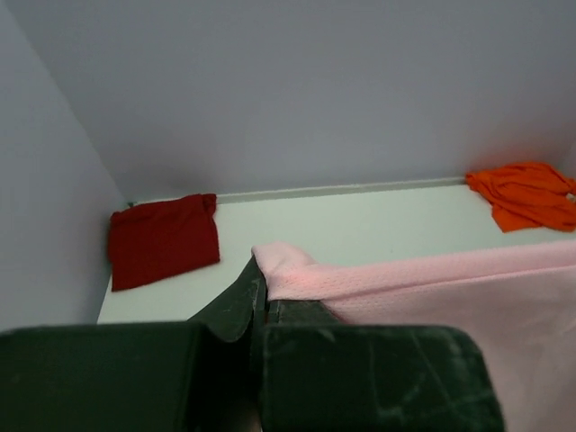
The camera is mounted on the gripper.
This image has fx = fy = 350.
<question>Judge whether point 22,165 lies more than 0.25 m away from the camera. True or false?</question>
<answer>true</answer>
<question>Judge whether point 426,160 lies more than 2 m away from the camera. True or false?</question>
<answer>false</answer>
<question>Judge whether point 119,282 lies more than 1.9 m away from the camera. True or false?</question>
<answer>false</answer>
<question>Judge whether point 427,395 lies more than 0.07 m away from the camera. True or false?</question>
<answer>false</answer>
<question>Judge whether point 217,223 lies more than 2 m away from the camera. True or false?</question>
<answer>false</answer>
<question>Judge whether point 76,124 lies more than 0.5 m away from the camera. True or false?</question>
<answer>true</answer>
